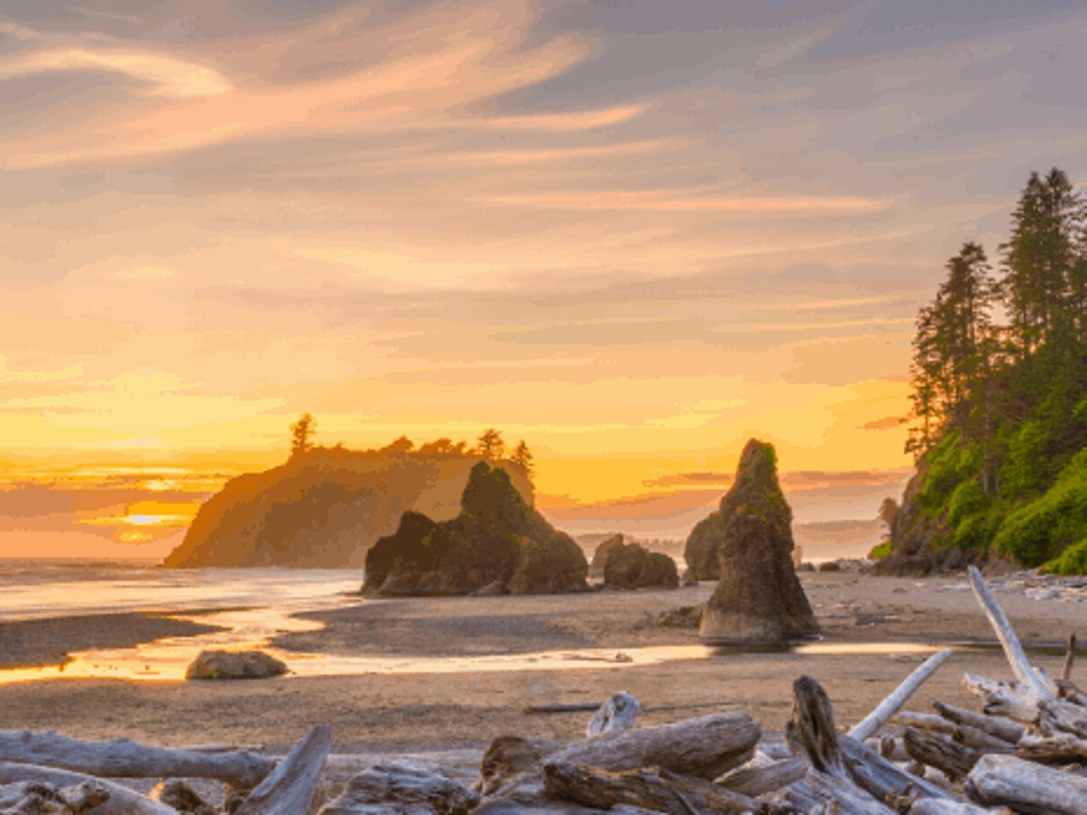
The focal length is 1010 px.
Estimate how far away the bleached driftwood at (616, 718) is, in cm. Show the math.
Edges: (588, 721), (639, 708)
Actual span ≈ 33.3 cm
Apparent span = √((639 − 588)² + (721 − 708)²) = 53 px
Distance from the camera = focal length × actual span / apparent span = 1010 × 33.3 / 53 = 634.6 cm
